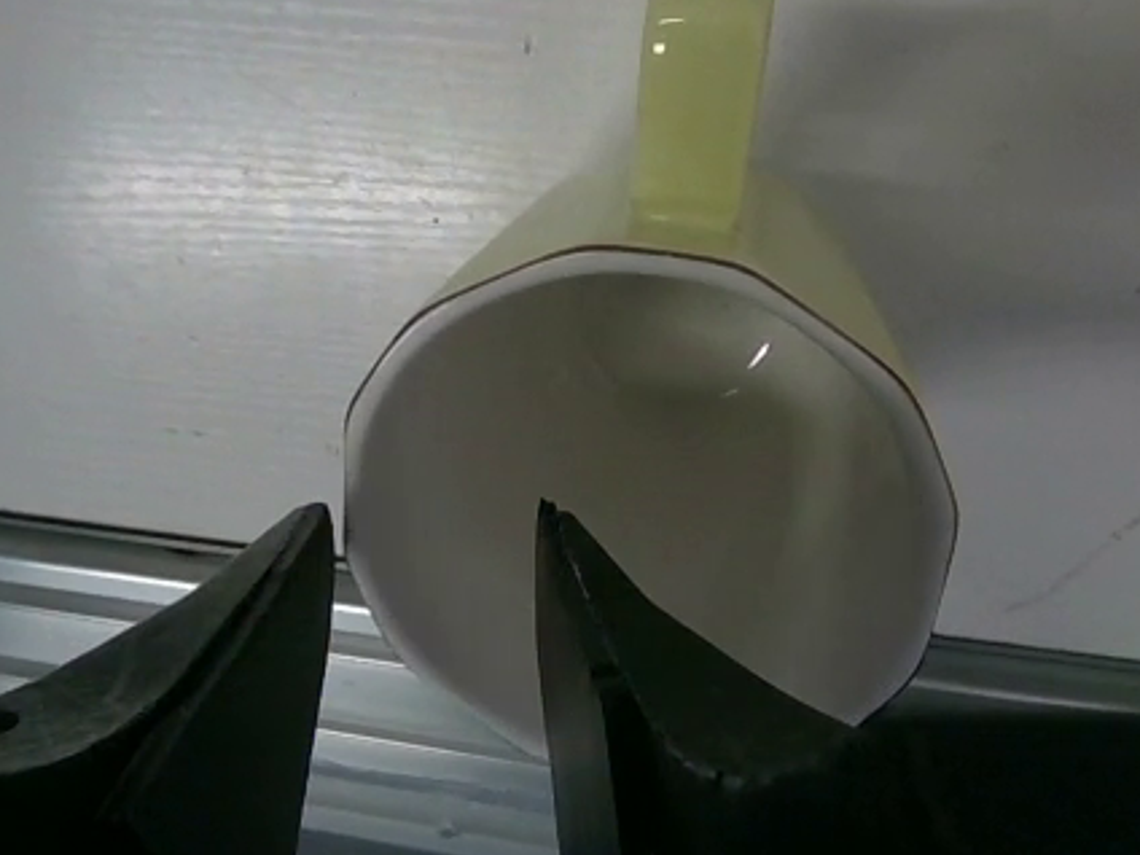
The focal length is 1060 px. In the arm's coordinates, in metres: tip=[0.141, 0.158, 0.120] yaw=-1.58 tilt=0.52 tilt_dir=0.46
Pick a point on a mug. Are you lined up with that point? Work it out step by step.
Mug: pixel (665, 358)
Where the gripper would land: (465, 475)
Error right in the image: about 0.024 m
Error up in the image: about -0.008 m (measured in the arm's xy plane; from this camera angle, the point appears above the landing spot)
Image right, in the arm's axes = (cos(yaw), sin(yaw)) = (cos(-1.58), sin(-1.58)) = (-0.009, -1.000)
Image up, in the arm's axes = (-sin(yaw), cos(yaw)) = (1.000, -0.009)
Move = error right * image right + error up * image up = 0.024 * (-0.009, -1.000) + (-0.008) * (1.000, -0.009) = (-0.008, -0.024) m
Goal = tip + move = (0.141, 0.158) + (-0.008, -0.024) = (0.133, 0.134) m
Length of the move = sqrt((-0.008)^2 + (-0.024)^2) = 0.025 m
Lined up (within 0.02 m)? 0.025 >= 0.02, so no
